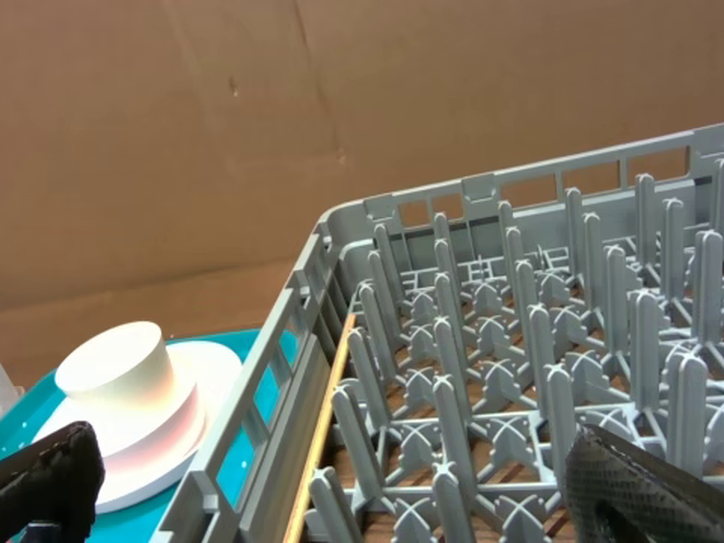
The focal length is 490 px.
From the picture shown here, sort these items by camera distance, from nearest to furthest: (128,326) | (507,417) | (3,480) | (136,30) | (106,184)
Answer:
(3,480), (507,417), (128,326), (136,30), (106,184)

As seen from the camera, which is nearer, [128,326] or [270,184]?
[128,326]

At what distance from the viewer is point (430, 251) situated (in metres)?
0.49

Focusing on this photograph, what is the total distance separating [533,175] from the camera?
1.443 ft

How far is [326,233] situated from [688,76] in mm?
391

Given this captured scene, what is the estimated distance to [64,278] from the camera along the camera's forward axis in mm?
743

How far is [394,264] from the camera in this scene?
467 mm

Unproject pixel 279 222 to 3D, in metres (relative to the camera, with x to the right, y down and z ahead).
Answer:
(-0.109, -0.064, 0.639)

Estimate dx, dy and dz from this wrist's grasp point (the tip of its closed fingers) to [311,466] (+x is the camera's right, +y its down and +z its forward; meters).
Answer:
(-0.025, 0.085, 0.204)

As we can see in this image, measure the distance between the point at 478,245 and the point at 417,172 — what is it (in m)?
0.15

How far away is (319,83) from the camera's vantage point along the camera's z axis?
1.800 ft

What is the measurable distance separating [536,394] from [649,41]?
0.38 metres

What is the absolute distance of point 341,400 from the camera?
0.842 ft

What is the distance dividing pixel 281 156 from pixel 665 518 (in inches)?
22.51

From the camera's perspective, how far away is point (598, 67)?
0.51 meters

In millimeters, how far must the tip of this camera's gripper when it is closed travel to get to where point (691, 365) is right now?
193

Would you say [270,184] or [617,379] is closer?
[617,379]

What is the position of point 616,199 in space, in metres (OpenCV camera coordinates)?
(0.219, -0.062, 0.435)

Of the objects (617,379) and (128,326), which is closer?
(617,379)

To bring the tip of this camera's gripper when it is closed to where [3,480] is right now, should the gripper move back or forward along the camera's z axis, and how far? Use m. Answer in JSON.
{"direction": "back", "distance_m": 0.028}

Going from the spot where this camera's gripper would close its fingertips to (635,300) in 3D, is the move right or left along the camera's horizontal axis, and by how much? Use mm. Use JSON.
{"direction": "right", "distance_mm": 150}

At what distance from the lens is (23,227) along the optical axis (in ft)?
2.32

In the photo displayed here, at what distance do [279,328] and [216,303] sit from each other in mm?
313

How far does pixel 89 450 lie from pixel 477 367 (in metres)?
0.31

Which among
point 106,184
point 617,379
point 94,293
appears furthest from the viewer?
point 94,293

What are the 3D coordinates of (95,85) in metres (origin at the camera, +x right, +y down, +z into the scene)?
(-0.331, -0.232, 0.585)

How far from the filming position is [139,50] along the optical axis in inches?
21.95
